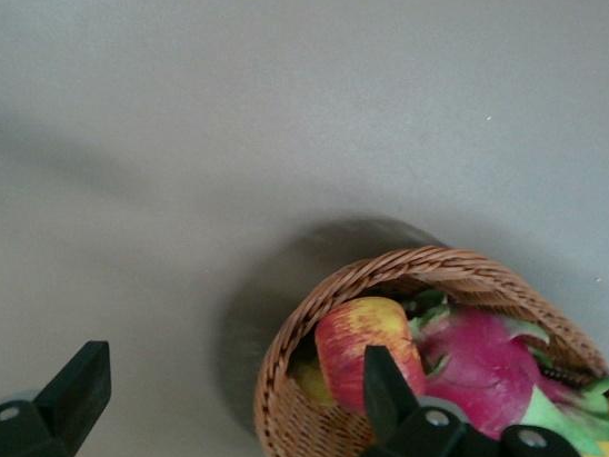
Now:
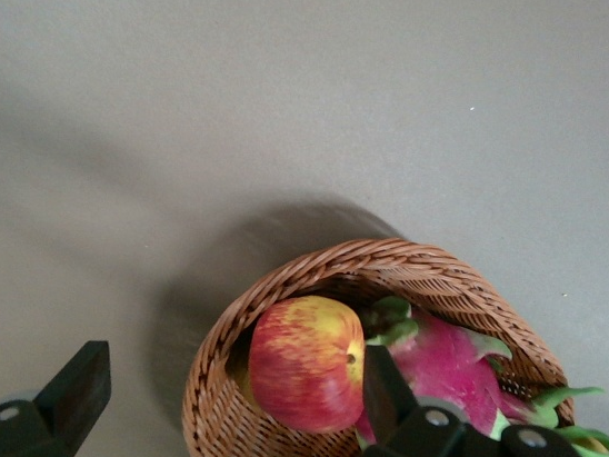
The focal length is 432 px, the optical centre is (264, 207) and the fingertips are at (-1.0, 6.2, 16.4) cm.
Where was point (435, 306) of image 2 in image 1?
[472, 300]
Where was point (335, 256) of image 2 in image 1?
[376, 267]
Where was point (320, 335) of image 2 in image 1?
[390, 334]
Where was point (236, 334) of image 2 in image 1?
[296, 341]
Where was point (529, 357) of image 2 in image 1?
[566, 342]
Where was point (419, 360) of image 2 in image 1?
[453, 338]
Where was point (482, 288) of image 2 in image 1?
[514, 283]
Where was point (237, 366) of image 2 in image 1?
[296, 371]
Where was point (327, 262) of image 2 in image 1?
[370, 273]
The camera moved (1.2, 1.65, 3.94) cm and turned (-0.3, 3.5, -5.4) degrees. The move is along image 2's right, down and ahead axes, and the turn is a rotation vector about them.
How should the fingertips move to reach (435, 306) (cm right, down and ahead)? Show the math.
Same point in image 1: (472, 300)
Lens distortion: small
Corrected for the turn = (472, 300) rotated by (0.3, -3.5, 5.4) degrees = (431, 313)
Disparity in y = 313 - 306 = 7 px, too small to triangulate
Estimated depth ≈ 33.6 cm
Right of the camera = (x - centre x) · depth / focal length = (435 - 264) · 33.6 / 432 = 13.3 cm
Down from the camera = (y - centre y) · depth / focal length = (306 - 207) · 33.6 / 432 = 7.7 cm
From the fingertips = (right, down, depth) - fingertips = (13.3, 7.7, 33.6) - (-1.0, 6.2, 16.4) = (14.3, 1.5, 17.2) cm
Is that point where the fingertips would close? no
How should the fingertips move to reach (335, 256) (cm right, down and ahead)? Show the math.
Same point in image 1: (376, 267)
Lens distortion: small
Corrected for the turn = (376, 267) rotated by (0.3, -3.5, 5.4) degrees = (342, 273)
Disparity in y = 273 - 256 = 17 px
Pixels from centre = 273 - 207 = 66 px
Depth = (focal length · move down - pixels from centre · move ahead) / disparity = (432 · 1.65 - 66 · 3.94) / 17 = (712.8 - 260.04) / 17 = 452.76 / 17 = 26.6 cm
Right of the camera = (x - centre x) · depth / focal length = (335 - 264) · 26.6 / 432 = 4.4 cm
Down from the camera = (y - centre y) · depth / focal length = (256 - 207) · 26.6 / 432 = 3.0 cm
From the fingertips = (right, down, depth) - fingertips = (4.4, 3.0, 26.6) - (-1.0, 6.2, 16.4) = (5.4, -3.2, 10.2) cm
Is that point where the fingertips would close? no
